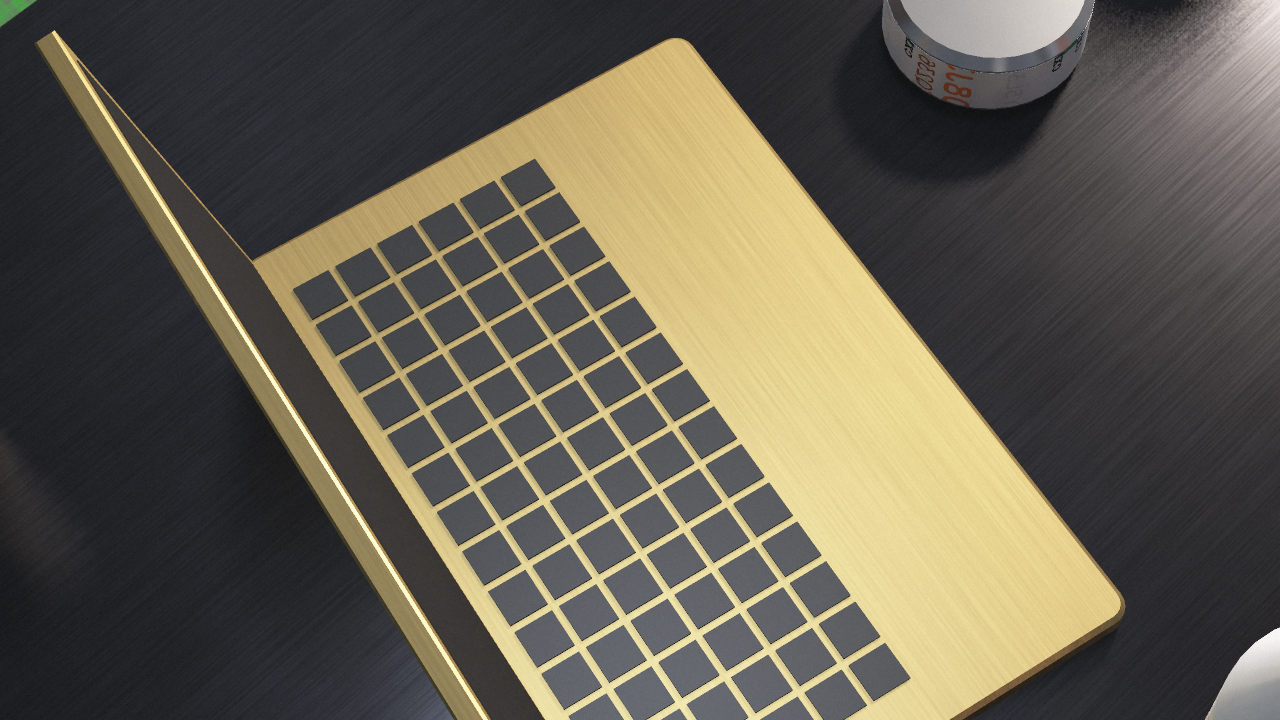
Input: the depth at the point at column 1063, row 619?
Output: 34.8 inches
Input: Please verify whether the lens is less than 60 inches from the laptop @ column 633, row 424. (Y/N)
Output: Y
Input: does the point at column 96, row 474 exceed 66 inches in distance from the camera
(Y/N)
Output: N
